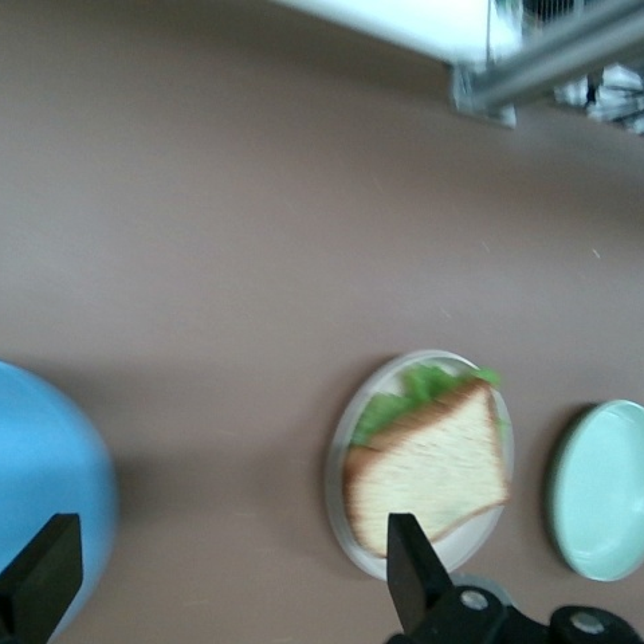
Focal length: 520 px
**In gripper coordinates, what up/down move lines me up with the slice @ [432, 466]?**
3.1 in down

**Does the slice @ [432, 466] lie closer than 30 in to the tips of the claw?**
yes

